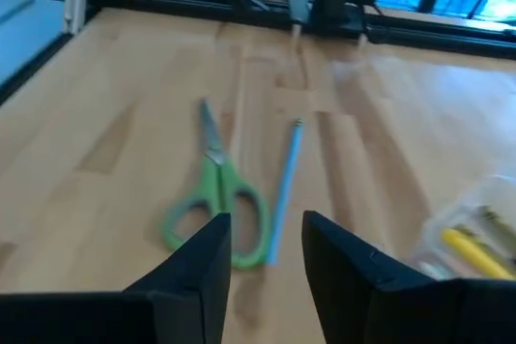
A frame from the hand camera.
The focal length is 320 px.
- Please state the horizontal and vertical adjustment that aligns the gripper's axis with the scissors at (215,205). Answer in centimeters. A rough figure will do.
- Go 3cm to the left and 6cm down.
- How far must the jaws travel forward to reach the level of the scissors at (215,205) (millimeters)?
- I'd say 125mm.
